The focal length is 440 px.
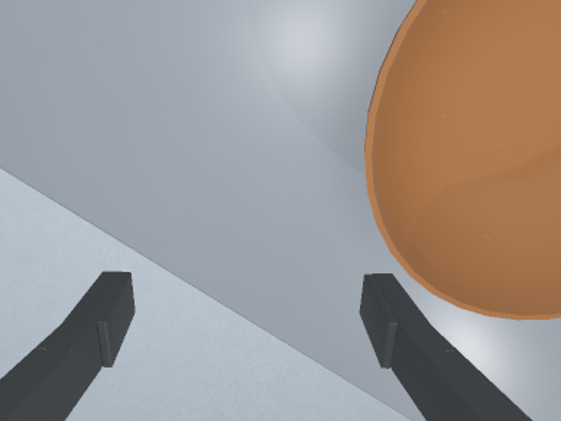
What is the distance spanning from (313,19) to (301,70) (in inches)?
0.93

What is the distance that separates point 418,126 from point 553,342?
0.634ft

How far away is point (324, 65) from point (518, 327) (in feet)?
0.721

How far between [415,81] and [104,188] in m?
0.173

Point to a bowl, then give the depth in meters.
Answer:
[506,133], 0.245 meters

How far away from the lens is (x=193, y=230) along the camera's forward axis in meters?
0.255

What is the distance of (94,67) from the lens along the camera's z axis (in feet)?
0.708

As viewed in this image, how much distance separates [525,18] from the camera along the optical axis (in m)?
0.222

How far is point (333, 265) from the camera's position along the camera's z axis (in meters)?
0.272

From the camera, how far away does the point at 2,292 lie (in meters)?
1.257

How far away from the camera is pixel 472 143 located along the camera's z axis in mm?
245

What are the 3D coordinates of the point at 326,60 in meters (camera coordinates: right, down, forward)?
(0.022, -0.075, 0.225)

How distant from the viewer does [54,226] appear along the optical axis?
1190 mm

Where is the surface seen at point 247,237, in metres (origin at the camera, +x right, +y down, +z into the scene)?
(-0.020, 0.016, 0.260)

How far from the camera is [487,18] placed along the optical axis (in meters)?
0.219
